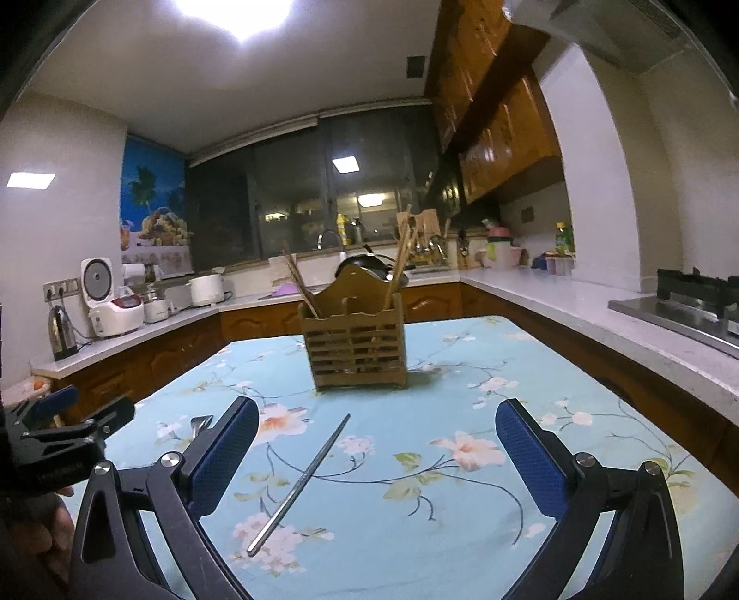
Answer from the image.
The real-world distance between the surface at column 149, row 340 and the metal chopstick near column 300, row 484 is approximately 121 cm.
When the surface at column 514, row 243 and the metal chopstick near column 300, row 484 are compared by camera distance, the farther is the surface at column 514, row 243.
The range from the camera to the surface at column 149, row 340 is 98 cm.
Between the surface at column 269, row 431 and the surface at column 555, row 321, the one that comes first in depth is the surface at column 269, row 431.
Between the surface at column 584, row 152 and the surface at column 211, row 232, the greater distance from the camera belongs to the surface at column 211, row 232.
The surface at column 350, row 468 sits 25 cm from the camera.
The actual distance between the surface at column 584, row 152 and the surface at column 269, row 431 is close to 109 cm.
